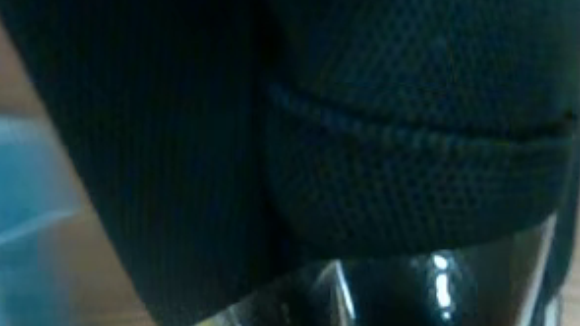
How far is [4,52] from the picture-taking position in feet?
1.420

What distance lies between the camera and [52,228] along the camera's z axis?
432mm

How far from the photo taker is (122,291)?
421 mm

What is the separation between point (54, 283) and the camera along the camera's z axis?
1.427 feet

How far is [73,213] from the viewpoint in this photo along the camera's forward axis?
0.427m

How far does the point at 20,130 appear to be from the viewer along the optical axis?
43.2cm

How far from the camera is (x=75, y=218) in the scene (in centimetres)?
42.7

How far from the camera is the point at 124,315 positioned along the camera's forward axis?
16.62 inches

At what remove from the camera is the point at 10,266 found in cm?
40.9
